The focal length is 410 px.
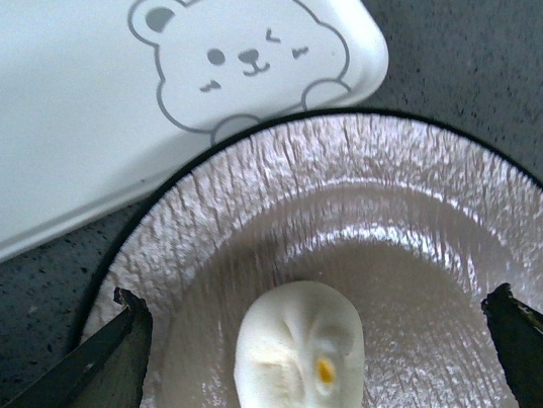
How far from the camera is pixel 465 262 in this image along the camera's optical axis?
176 millimetres

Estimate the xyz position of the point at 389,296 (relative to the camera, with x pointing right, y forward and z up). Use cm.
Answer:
(5.1, 17.2, -4.0)

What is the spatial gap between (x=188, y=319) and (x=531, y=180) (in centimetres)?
14.9

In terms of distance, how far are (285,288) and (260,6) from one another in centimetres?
17.5

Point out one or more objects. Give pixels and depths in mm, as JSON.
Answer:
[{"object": "bun", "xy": [299, 366], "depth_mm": 129}]

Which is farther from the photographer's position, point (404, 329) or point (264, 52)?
point (264, 52)

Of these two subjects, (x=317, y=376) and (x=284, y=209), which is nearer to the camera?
(x=317, y=376)

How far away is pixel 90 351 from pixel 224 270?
80 millimetres

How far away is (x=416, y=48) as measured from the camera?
0.25 metres

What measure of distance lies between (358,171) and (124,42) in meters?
0.15

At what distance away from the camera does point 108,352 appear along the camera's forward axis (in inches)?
3.03

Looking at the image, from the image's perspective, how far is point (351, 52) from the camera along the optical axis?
23.6 cm

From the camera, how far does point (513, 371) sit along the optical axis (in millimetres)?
88

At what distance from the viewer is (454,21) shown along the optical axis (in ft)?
0.86

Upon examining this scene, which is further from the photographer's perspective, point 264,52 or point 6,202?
point 264,52

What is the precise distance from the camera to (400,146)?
6.57 inches

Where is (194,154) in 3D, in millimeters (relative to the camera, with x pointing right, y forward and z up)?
(-38, 201, 24)

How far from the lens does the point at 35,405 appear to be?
0.207ft
